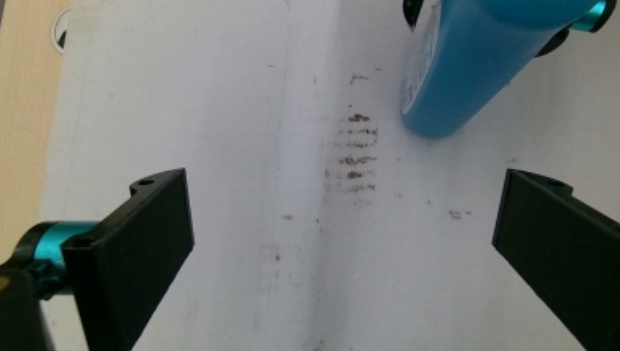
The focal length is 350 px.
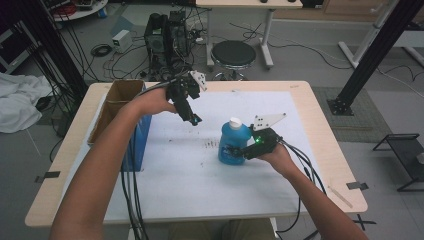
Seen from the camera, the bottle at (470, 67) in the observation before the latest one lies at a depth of 15.6 cm.
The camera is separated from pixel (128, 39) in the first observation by 30.5 cm.
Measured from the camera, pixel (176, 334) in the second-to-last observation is 26.6 cm away.
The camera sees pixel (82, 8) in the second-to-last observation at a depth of 31.3 cm.
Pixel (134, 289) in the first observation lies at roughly 7.4 cm from the camera.
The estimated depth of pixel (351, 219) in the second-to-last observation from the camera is 26.4 cm.
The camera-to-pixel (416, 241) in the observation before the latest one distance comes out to 25.7 cm.
